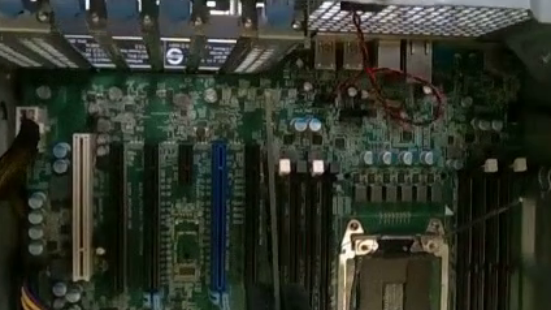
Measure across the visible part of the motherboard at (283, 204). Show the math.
Real size ≈ 27.6 cm
Opposite edges: (25, 221), (456, 193)
Apparent size = √((456 - 25)² + (221 - 193)²) = 432 px
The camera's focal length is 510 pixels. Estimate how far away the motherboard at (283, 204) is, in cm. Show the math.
Distance from the camera = focal length · real size / apparent size = 510 · 27.6 / 432 = 32.6 cm
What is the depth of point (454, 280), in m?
0.345
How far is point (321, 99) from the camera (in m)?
0.330
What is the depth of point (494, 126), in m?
0.339
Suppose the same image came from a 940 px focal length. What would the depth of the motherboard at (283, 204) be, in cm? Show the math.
Distance from the camera = focal length · real size / apparent size = 940 · 27.6 / 432 = 60.1 cm
